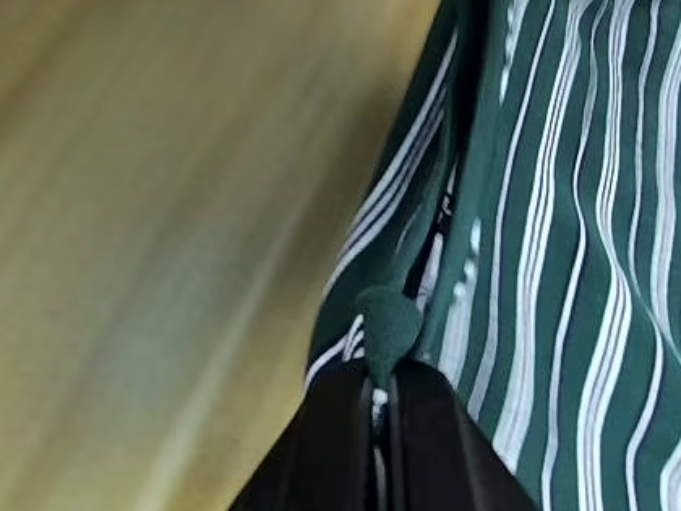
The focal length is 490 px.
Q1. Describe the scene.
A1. A dark green cloth with white stripes covers the right side, lying next to a blurry, tan surface that looks like wood. Black gripper fingers reach up from the bottom edge, with a bit of green fabric at their tips.

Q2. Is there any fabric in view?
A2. Yes, there is fabric on the right side of the photo.

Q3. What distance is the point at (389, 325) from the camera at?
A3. Around 93mm

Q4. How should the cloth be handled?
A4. Hold it firmly by the edge and move it slowly so it doesn't slip or bunch up.

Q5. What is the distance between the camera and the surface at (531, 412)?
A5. Around 139mm

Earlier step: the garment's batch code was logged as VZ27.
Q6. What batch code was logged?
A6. VZ27

